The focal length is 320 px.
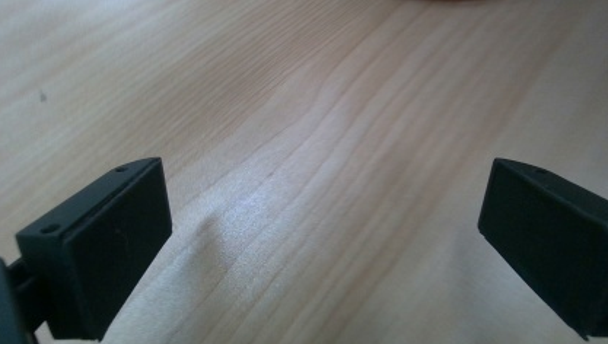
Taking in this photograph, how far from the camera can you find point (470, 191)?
13.7 cm

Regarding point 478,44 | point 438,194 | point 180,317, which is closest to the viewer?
point 180,317

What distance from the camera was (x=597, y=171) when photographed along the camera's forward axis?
5.63 inches

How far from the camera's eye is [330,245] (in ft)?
0.41

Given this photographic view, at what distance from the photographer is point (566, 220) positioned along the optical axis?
2.52 inches

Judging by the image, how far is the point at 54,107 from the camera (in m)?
0.14

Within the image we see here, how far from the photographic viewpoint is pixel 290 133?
0.14m

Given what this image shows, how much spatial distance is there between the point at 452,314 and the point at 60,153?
0.17 meters

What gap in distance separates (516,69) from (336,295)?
5.68 inches

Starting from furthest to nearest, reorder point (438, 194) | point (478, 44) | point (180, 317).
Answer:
point (478, 44)
point (438, 194)
point (180, 317)

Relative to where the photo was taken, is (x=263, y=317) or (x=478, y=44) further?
(x=478, y=44)

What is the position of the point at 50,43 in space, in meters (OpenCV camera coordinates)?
(-0.120, -0.061, 0.149)

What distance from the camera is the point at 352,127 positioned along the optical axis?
144mm

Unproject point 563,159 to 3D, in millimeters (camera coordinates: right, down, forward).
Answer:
(119, -6, 144)

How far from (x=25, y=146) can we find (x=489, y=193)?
0.574 ft

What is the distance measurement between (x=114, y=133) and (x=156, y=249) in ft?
0.26

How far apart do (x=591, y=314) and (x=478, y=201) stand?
0.08 metres

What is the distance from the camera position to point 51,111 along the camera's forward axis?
13.8cm

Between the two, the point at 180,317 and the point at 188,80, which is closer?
the point at 180,317

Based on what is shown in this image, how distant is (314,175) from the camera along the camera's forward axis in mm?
135

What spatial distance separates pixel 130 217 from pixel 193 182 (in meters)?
0.06

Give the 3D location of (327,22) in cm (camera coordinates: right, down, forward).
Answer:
(1.2, -7.7, 16.3)
